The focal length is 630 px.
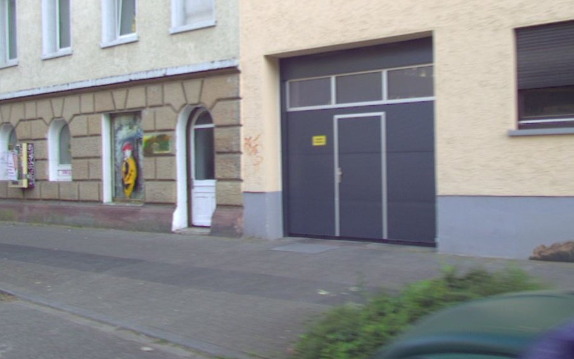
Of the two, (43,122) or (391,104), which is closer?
(391,104)

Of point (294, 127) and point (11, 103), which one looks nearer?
point (294, 127)

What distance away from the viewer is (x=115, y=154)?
13622 mm

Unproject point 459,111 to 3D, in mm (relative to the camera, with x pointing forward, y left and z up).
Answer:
(8575, -2364, 896)

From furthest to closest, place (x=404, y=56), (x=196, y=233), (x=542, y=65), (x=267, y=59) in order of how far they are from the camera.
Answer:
(x=196, y=233) > (x=267, y=59) > (x=404, y=56) > (x=542, y=65)

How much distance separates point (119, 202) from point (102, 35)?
3437 mm

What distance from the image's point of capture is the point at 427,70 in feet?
30.7

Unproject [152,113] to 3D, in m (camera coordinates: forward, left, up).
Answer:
(12.44, 2.64, 1.25)

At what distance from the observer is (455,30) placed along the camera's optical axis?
28.1 ft

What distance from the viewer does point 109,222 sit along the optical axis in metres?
13.2

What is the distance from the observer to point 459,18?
337 inches

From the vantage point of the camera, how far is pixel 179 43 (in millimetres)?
11888

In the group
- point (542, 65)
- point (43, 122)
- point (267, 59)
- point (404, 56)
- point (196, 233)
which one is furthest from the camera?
point (43, 122)

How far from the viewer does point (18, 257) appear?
34.2 feet

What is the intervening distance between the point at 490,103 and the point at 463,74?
54 centimetres

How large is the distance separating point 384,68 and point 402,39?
0.60 m

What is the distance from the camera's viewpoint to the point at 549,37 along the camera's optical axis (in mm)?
7874

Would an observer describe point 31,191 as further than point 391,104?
Yes

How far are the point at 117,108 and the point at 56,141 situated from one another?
8.90ft

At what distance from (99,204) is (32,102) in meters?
3.38

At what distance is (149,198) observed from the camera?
12548 millimetres

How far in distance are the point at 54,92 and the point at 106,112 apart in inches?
67.4

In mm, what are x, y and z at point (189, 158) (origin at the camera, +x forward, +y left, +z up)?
(12394, 1907, 398)
